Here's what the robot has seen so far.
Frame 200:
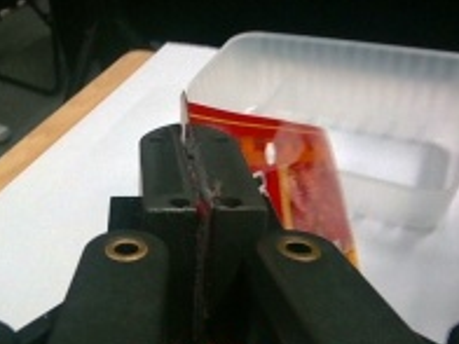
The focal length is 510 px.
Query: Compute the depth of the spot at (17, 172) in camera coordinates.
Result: about 54 centimetres
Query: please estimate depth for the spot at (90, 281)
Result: about 6 centimetres
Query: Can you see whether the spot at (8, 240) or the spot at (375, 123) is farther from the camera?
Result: the spot at (375, 123)
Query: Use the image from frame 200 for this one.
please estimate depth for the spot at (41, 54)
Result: about 210 centimetres
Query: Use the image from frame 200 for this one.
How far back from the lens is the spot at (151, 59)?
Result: about 70 centimetres
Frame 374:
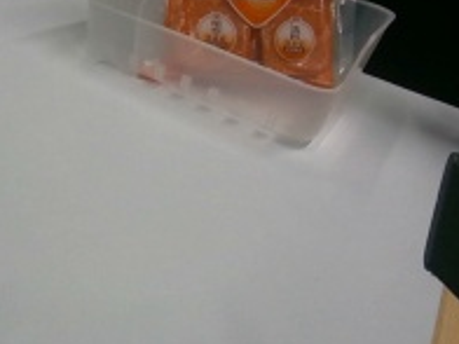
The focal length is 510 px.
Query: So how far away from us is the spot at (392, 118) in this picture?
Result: about 50 centimetres
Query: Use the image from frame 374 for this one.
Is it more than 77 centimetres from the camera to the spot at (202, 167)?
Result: no
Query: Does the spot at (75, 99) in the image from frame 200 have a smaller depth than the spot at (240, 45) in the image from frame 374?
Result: no
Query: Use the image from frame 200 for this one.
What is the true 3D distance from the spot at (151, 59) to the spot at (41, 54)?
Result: about 160 centimetres
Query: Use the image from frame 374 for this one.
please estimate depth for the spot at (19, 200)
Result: about 26 centimetres
